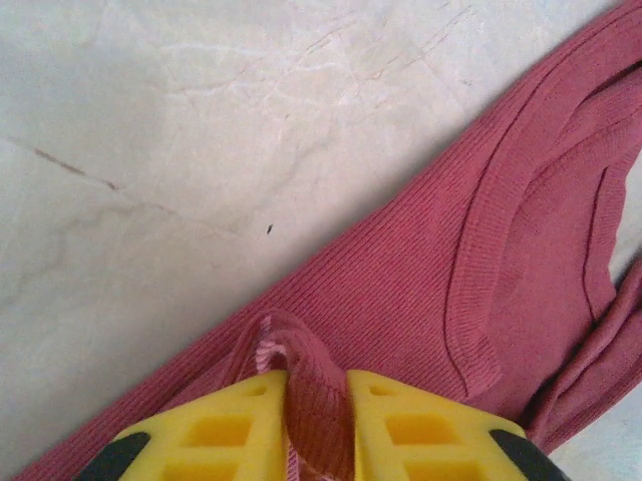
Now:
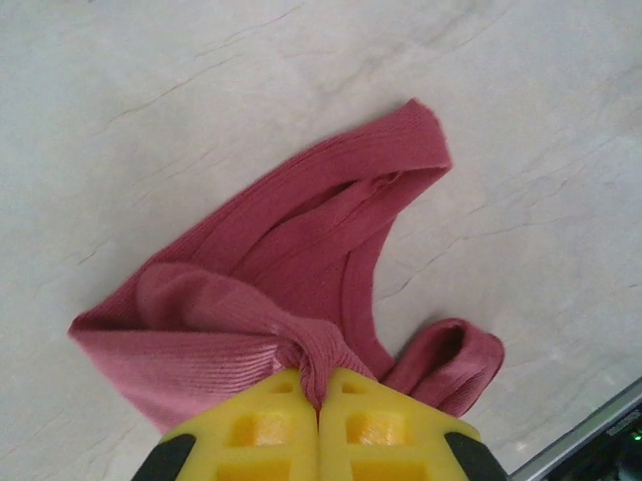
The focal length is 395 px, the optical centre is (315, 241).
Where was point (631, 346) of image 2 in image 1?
out of view
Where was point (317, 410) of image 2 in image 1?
on the gripper
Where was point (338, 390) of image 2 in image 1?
on the gripper
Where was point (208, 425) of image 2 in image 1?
on the gripper
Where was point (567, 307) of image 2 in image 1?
out of view
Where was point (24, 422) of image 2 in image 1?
out of view
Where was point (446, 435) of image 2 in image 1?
on the gripper
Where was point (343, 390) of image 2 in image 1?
on the gripper
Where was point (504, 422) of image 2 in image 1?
out of view
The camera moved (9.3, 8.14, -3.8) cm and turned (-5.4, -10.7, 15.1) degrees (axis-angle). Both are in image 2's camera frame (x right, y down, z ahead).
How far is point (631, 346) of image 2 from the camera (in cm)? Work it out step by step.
In image 1: out of view, so can't triangulate
Depth by eye ≈ 36.8 cm
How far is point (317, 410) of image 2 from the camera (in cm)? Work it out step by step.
In image 1: it moves with the camera, so can't triangulate
Depth by eye ≈ 7.1 cm
